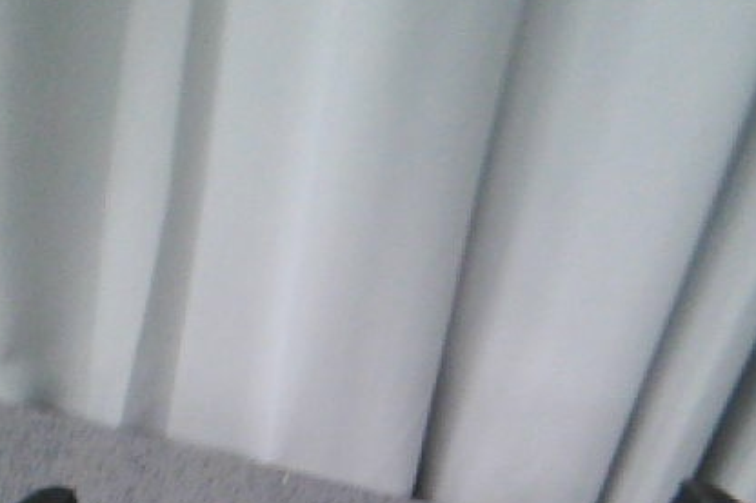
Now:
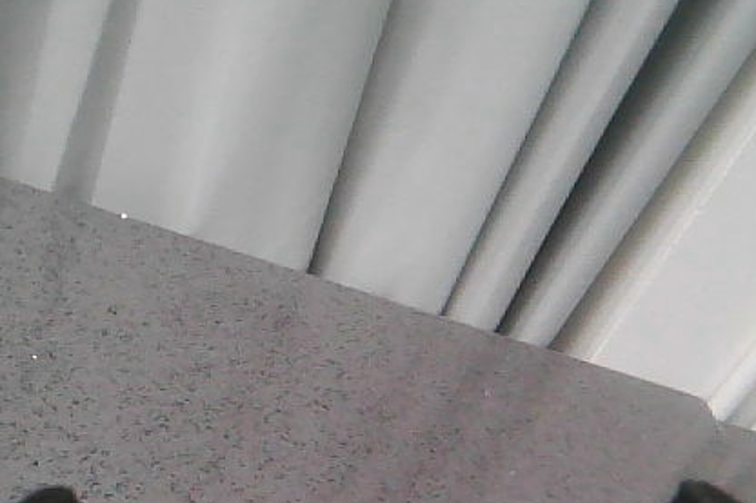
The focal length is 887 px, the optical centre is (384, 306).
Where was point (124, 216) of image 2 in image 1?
[197, 447]
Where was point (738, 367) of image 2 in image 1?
out of view
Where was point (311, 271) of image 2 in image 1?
[416, 496]
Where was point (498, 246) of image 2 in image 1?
[649, 453]
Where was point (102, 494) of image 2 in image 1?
out of view
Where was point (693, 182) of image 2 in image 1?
out of view
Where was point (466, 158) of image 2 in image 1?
[593, 353]
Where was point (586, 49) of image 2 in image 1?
[735, 211]
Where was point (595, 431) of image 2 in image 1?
out of view
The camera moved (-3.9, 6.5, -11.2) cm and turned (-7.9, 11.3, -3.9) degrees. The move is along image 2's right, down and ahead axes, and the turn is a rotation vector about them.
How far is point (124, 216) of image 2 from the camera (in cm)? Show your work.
Same point in image 1: (197, 447)
Lens distortion: small
Without the rotation = (197, 447) rotated by (7.9, -11.3, 3.9) degrees = (1, 308)
Shift in x = 1 - 124 = -123 px
Pixels from centre = 1 - 384 = -383 px
Depth = (focal length · move right - pixels from centre · move ahead) / shift = (887 · (-3.9) - (-383) · (-11.2)) / (-123) = (-3459.3 - 4289.6) / (-123) = -7748.9 / (-123) = 63.0 cm
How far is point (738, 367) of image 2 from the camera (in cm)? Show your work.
Same point in image 1: out of view, so can't triangulate
Depth ≈ 72.9 cm
